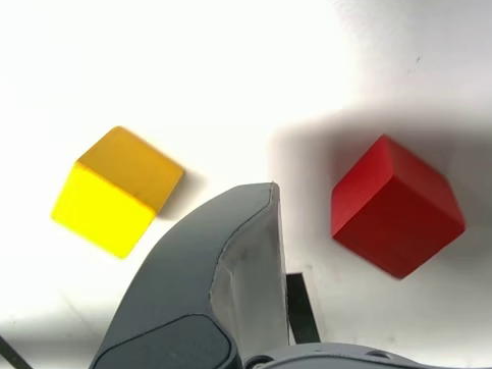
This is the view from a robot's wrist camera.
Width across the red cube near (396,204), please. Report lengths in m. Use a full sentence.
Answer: The red cube near (396,204) has a width of 0.055 m.
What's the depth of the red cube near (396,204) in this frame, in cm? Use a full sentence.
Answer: The red cube near (396,204) lies at roughly 15.7 cm from the camera.
